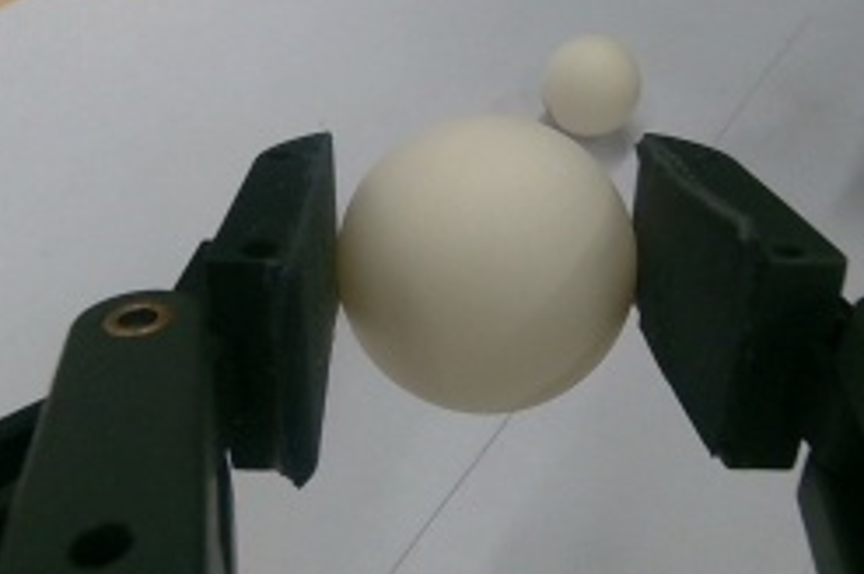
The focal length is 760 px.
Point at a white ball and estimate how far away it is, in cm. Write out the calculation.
Location: (592, 78)
Edges: (591, 36), (591, 134)
Size in the image = 134 - 36 = 98 px
Actual size ≈ 3.8 cm
Distance from the camera = focal length * actual size / size in the image = 760 * 3.8 / 98 = 29.5 cm
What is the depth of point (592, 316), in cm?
10.5
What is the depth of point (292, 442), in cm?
8.6
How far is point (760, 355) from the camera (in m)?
0.082
